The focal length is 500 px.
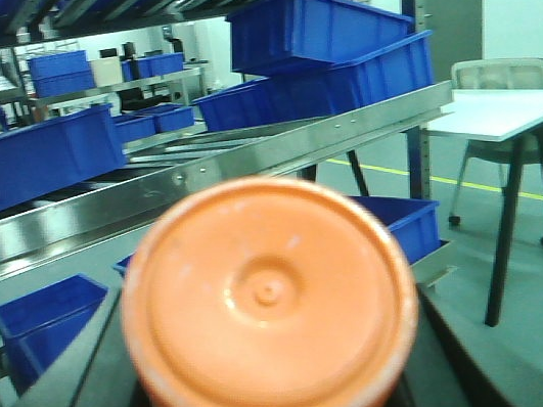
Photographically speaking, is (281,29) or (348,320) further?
(281,29)

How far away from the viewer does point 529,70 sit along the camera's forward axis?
2.79m

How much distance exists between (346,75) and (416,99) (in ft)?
0.73

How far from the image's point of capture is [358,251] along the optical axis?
0.279 feet

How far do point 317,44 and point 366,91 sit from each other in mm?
189

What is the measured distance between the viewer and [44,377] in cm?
8.4

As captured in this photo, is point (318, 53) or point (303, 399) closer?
point (303, 399)

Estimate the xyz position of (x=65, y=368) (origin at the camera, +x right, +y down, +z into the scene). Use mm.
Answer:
(-35, 28, 86)

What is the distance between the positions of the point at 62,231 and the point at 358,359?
0.93 m

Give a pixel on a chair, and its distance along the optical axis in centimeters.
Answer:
(501, 76), 293.1 centimeters

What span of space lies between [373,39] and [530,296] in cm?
181.0

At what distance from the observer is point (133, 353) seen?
76mm

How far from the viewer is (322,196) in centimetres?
8.9

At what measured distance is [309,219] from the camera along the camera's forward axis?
0.286 ft

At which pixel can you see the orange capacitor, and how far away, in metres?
(271, 300), 0.082 metres

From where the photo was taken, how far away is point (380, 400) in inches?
3.02

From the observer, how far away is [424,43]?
4.782ft

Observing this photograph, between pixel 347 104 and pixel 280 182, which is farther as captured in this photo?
pixel 347 104

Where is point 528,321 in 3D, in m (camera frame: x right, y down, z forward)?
(1.217, 0.560, 2.444)
